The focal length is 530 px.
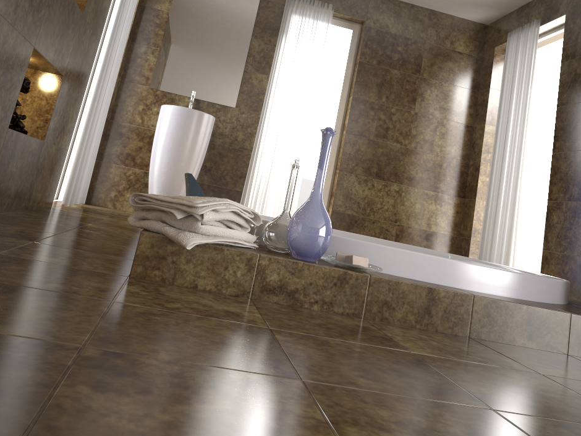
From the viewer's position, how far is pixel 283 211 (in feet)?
5.88

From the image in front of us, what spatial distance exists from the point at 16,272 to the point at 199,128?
3.11 meters

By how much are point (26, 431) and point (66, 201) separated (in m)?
3.13

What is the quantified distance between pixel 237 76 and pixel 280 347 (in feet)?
12.9

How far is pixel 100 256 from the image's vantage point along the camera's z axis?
1.76 metres

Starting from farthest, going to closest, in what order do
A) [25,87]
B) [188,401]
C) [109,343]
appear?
[25,87] → [109,343] → [188,401]

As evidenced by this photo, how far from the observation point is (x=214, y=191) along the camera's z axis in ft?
15.5

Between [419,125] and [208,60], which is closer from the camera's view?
[208,60]

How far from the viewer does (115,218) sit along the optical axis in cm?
351

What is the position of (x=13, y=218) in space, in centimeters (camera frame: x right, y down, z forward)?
(-116, 0, 231)

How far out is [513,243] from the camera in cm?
431

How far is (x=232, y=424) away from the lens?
2.25 ft

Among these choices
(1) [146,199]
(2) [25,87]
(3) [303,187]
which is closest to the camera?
(1) [146,199]

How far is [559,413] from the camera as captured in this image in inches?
41.4

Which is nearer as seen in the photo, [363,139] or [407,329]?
[407,329]

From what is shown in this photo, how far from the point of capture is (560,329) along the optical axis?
1761mm

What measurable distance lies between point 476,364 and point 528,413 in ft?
1.05

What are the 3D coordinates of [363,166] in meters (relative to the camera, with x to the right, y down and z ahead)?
(0.67, -0.48, 4.96)

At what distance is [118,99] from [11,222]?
2593 mm

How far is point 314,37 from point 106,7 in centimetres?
213

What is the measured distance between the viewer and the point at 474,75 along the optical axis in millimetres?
5143

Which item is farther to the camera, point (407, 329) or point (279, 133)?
point (279, 133)

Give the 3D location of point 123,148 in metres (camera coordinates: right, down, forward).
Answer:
(-1.43, -0.59, 4.55)
